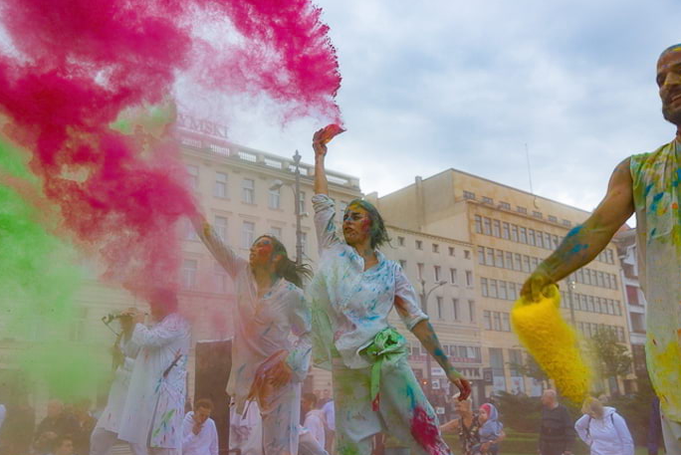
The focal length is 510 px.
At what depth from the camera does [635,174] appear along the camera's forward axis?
2.28 m

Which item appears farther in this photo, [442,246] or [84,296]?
[442,246]

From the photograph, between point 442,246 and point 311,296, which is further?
point 442,246

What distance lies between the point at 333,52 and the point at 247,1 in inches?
39.4

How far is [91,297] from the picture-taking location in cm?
692

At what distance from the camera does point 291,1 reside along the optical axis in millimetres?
5336

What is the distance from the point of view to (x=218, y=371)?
6.87 m

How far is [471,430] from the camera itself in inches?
275

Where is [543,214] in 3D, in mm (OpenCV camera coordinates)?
(21634, -1334, 55842)

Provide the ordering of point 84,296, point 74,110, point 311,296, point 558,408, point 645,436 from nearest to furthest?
point 311,296, point 74,110, point 84,296, point 558,408, point 645,436

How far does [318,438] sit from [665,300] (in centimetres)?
736

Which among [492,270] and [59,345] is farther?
[492,270]

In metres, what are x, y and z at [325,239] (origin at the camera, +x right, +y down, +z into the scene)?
(-0.12, 0.09, 3.92)

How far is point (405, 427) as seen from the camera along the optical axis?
3.27 metres

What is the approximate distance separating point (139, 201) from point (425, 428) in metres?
3.59

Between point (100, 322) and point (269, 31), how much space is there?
5329 millimetres

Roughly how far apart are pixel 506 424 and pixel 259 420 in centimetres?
1948

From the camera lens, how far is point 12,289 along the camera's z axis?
5369mm

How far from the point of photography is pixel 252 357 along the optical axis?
4.16m

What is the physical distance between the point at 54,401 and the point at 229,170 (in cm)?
657

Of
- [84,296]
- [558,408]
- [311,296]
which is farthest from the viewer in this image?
[558,408]

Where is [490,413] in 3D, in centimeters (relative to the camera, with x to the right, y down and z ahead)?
(229, 286, 783)

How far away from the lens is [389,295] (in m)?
3.57
